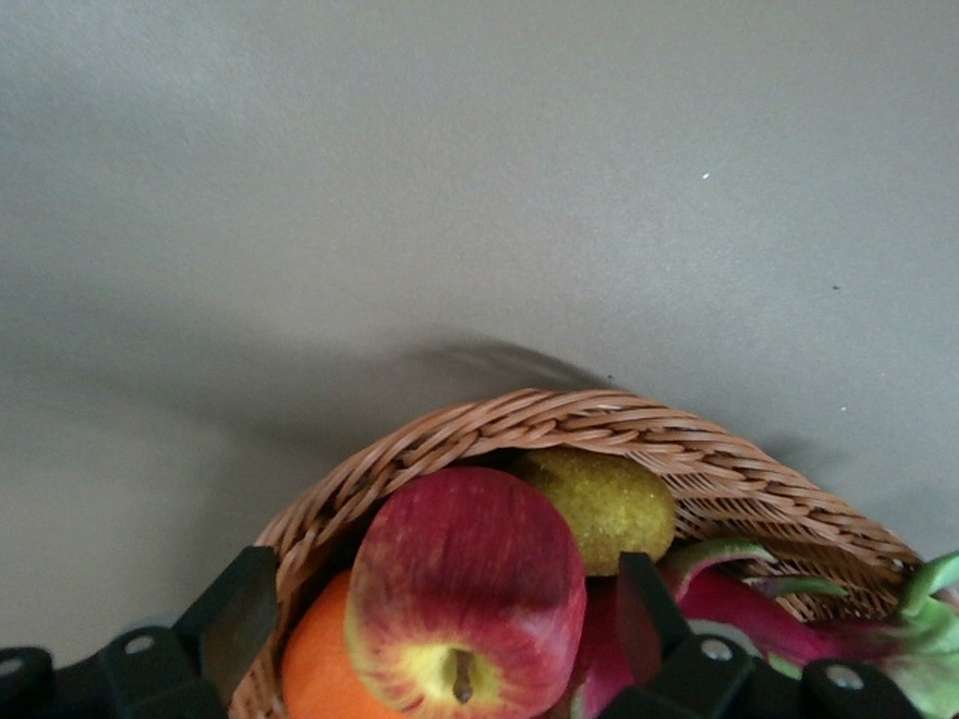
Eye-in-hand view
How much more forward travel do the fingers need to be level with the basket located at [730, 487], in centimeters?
I'd say 5.4cm.
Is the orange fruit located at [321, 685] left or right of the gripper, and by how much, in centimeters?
About 4.3cm left.
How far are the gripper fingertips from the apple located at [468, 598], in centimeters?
Roughly 2.1cm.
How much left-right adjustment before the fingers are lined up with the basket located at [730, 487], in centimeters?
Something like 10.3cm right.
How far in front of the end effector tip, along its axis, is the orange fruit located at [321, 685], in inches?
Roughly 0.9in.
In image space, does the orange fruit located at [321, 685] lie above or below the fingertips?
The orange fruit located at [321, 685] appears below the fingertips in the photo.
